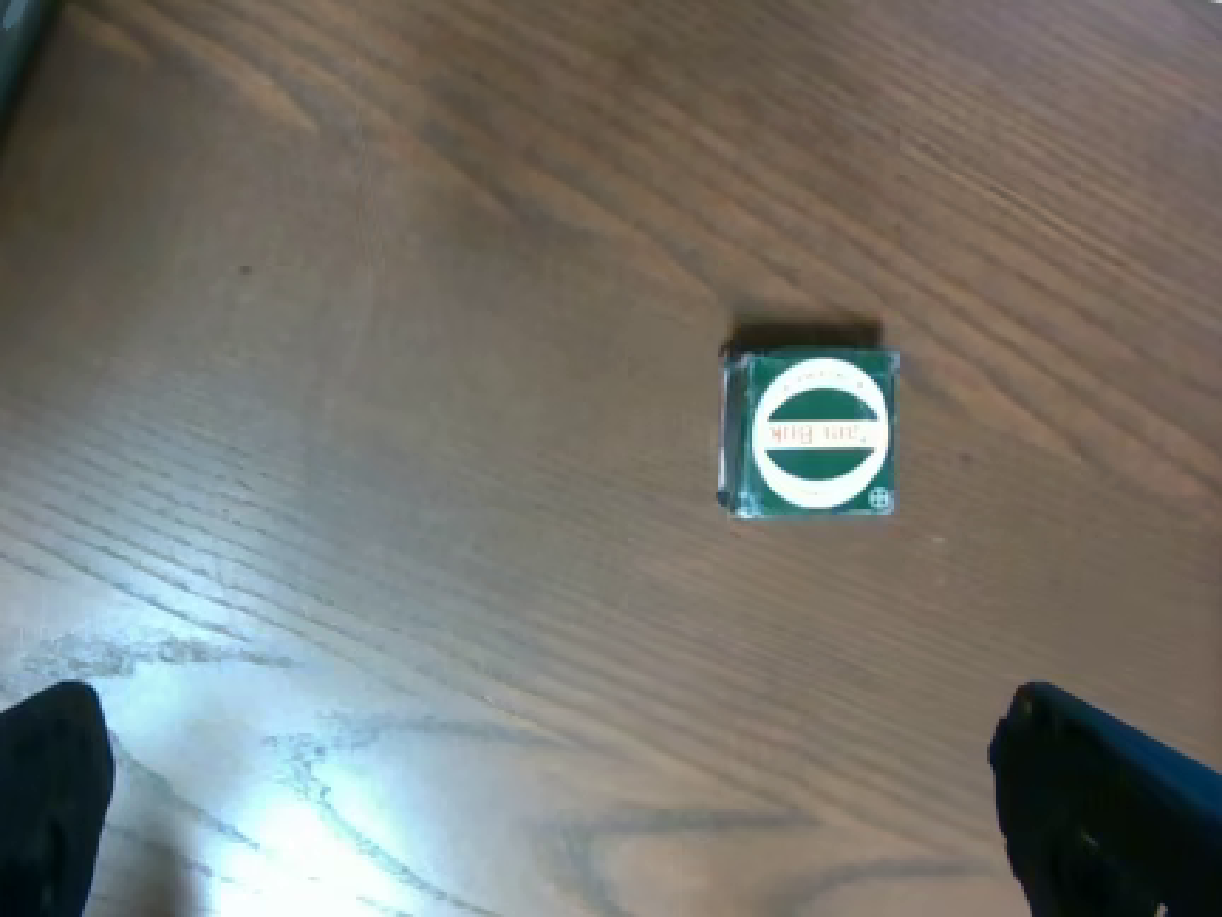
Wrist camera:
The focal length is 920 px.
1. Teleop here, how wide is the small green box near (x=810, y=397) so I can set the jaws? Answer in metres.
About 0.066 m, judging by the image.
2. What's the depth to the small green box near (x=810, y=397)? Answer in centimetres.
I'd say 34.3 cm.
